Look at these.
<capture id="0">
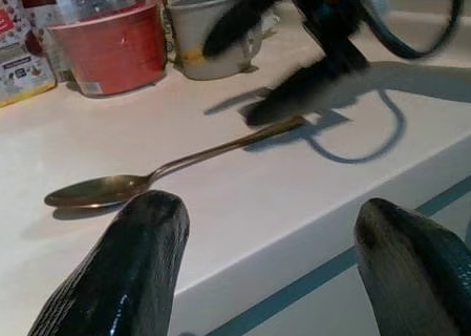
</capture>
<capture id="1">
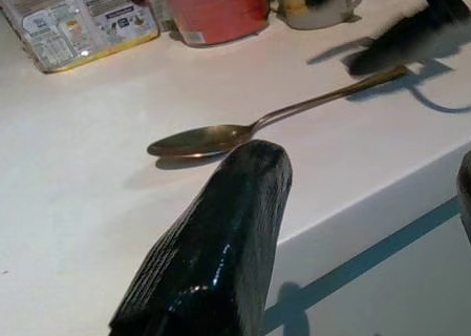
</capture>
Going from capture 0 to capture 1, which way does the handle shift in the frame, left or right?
Right
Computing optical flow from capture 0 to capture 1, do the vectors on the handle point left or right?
Right
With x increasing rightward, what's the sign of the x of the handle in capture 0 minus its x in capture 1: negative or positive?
Negative
